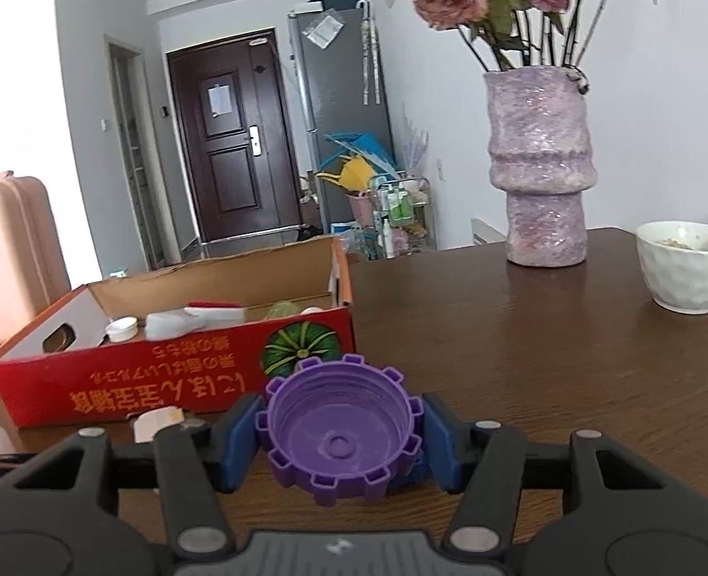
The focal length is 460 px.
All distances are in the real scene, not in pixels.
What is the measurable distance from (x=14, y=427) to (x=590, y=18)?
3.098 feet

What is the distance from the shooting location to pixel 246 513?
236 mm

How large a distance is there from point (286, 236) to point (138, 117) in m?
1.860

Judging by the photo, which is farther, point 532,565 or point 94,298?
point 94,298

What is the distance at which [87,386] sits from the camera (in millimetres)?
322

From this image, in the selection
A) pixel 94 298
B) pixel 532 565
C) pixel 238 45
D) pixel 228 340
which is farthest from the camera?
pixel 238 45

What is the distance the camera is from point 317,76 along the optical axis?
286.1 centimetres

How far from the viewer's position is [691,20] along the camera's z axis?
0.378 metres

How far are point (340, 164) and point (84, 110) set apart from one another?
1803mm

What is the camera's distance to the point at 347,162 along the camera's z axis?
2.724 metres

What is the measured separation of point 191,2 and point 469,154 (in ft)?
12.950

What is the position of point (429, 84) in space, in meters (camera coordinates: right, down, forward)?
(0.322, -0.860, 1.814)

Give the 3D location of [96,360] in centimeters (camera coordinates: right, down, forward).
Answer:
(-19.7, 5.5, 31.4)

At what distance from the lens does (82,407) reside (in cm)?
32.9

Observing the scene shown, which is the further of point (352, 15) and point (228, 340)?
point (352, 15)

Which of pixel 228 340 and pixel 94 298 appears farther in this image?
pixel 94 298

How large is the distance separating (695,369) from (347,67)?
299.9 centimetres

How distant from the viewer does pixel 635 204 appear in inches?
24.51

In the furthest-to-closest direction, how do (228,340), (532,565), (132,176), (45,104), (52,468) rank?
(132,176)
(45,104)
(228,340)
(52,468)
(532,565)

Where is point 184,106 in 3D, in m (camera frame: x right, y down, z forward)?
(-1.784, -1.934, 4.426)

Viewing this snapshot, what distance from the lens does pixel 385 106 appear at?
2.952 m

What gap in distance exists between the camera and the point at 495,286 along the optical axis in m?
0.510

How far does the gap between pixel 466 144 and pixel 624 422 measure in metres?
1.392
